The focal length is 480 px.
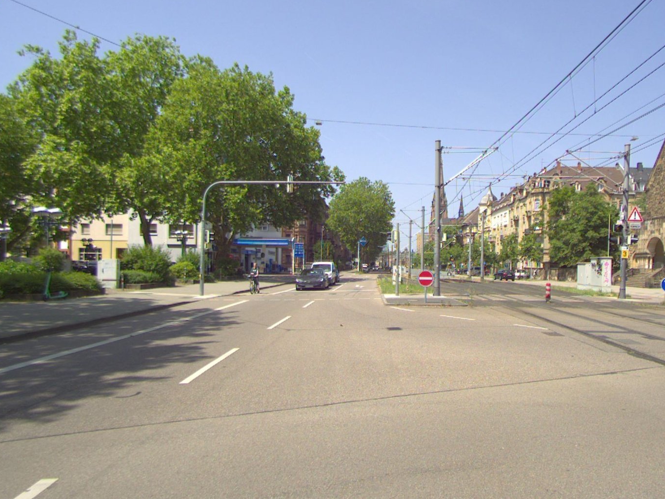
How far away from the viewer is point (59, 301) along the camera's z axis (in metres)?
17.0

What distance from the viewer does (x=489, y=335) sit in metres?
9.89

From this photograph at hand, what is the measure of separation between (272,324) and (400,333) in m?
3.63

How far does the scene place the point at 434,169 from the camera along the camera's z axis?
23674mm

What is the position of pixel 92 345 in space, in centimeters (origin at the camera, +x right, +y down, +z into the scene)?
(-459, 179, 959)

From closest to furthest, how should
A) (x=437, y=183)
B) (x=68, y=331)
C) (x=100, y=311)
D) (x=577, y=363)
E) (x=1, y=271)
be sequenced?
(x=577, y=363), (x=68, y=331), (x=100, y=311), (x=1, y=271), (x=437, y=183)

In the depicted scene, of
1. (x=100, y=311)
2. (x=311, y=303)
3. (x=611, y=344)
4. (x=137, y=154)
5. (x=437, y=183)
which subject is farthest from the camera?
(x=137, y=154)

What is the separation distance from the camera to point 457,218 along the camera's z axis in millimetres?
57400

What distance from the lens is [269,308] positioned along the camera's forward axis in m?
16.7

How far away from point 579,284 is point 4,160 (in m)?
51.7

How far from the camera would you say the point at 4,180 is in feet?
165

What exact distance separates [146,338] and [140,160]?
32.7 metres

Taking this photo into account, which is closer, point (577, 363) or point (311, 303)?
point (577, 363)

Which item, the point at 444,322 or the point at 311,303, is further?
the point at 311,303

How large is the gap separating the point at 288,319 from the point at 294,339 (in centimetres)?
360

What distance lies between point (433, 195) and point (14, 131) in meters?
43.8

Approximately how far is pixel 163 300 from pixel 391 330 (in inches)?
442

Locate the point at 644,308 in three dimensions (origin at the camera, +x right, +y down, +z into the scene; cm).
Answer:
(1093, 199, 1592)

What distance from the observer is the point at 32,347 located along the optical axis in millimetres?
9606

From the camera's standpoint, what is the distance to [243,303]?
18.5 metres

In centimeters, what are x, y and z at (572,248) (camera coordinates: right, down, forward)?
(3035, -18, 5852)

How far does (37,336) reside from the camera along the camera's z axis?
11.2 metres

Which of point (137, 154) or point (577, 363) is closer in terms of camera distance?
point (577, 363)
